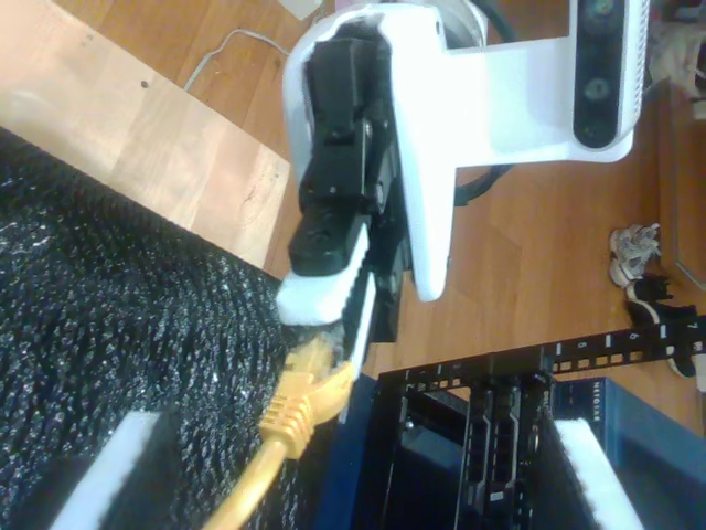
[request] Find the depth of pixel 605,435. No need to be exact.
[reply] It's about 51 centimeters away.
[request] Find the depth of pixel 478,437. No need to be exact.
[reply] It's about 57 centimeters away.
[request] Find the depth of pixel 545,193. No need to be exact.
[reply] It's about 258 centimeters away.
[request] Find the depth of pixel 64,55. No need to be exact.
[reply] It's about 61 centimeters away.
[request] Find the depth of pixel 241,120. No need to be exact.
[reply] It's about 171 centimeters away.
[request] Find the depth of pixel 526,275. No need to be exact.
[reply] It's about 237 centimeters away.
